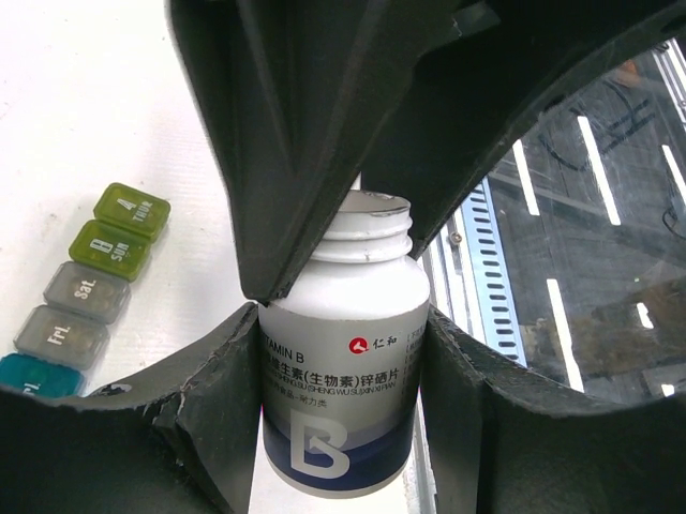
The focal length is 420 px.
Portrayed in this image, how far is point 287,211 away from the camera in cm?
9.1

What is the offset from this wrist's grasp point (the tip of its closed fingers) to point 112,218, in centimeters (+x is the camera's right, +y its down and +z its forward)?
(-14.5, -4.5, 11.2)

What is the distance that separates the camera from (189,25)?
0.310ft

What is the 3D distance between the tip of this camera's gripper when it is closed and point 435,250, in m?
0.24

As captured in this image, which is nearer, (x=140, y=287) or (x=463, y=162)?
(x=463, y=162)

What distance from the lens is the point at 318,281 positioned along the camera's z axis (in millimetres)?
106

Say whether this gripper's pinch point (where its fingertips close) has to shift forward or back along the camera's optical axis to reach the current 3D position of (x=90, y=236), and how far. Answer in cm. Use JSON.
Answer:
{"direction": "forward", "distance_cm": 10.4}

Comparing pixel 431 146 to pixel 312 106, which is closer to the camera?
pixel 312 106

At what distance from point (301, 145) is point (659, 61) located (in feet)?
2.60

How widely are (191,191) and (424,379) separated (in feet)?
0.80

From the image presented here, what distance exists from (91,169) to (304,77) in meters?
0.27

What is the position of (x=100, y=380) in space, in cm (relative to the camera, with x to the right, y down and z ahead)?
(-14.5, 7.1, 24.9)

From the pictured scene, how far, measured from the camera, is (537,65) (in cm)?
11.1

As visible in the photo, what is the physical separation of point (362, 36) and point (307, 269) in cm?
5.6

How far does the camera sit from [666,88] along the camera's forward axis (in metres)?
0.62

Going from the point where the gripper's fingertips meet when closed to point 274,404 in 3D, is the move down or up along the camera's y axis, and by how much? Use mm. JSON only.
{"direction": "down", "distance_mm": 23}

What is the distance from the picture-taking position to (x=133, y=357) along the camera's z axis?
0.26 m

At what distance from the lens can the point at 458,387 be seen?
91mm

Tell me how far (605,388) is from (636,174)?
0.29 m

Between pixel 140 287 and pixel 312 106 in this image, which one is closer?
pixel 312 106

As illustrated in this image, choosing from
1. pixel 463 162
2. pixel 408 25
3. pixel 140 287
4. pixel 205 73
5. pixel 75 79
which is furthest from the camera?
pixel 75 79

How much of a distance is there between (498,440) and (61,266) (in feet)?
0.86

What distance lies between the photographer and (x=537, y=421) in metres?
0.05

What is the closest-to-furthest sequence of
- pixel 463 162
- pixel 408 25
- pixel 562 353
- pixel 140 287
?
pixel 408 25
pixel 463 162
pixel 140 287
pixel 562 353

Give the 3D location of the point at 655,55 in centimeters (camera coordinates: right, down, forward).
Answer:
(48.4, -32.0, 64.6)

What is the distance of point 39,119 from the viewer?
293 mm

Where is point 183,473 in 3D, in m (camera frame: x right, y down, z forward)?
(-0.028, 0.037, 0.072)
